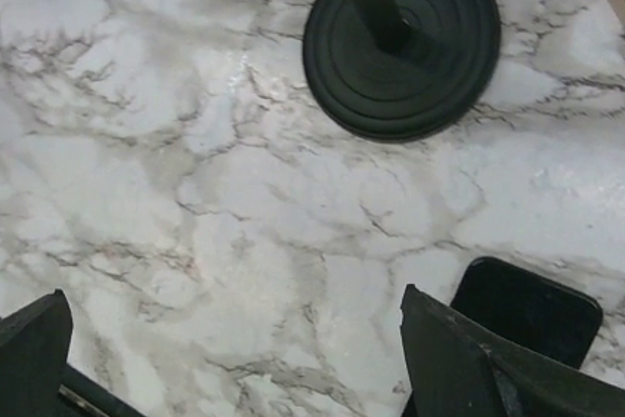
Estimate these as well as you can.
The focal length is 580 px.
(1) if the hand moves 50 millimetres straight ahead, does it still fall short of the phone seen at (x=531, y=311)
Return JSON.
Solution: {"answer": true}
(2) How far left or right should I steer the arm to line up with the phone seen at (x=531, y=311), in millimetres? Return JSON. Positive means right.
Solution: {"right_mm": 152}
